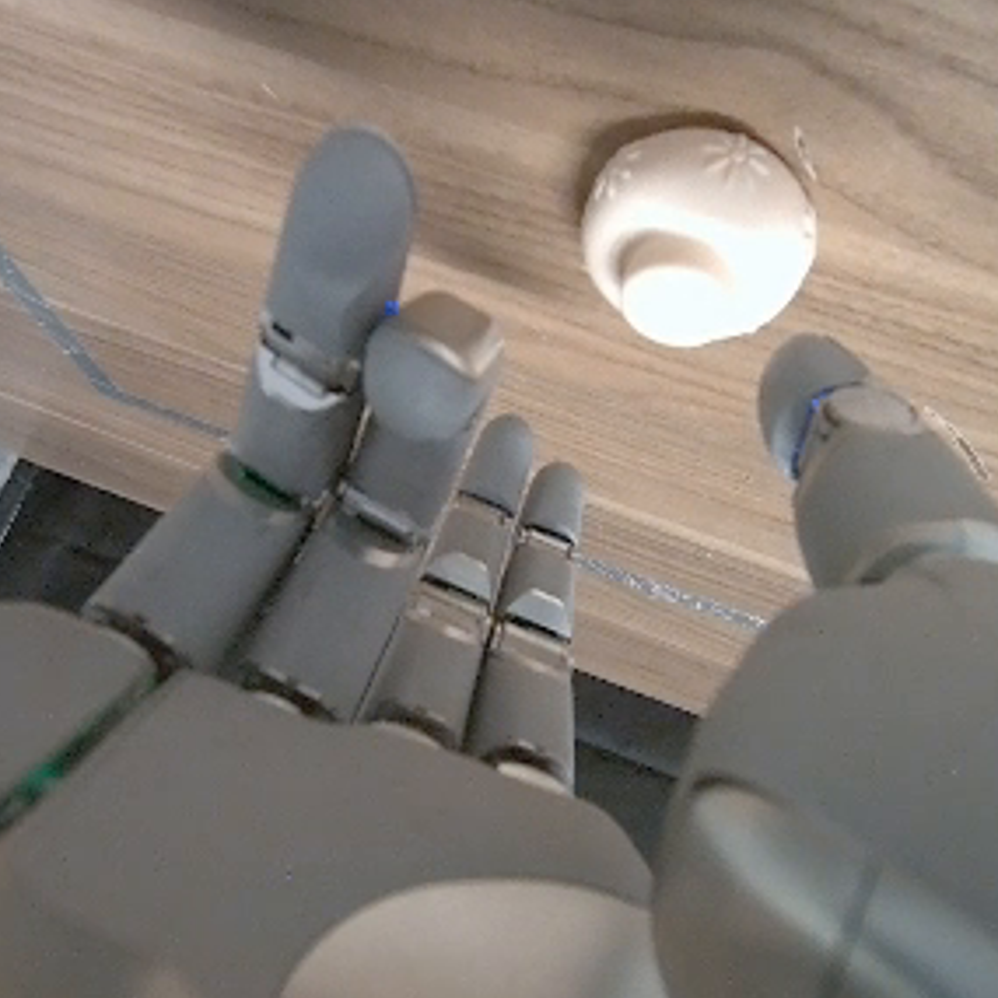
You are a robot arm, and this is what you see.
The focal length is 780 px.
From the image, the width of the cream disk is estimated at 0.05 m.
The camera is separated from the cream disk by 0.16 m.
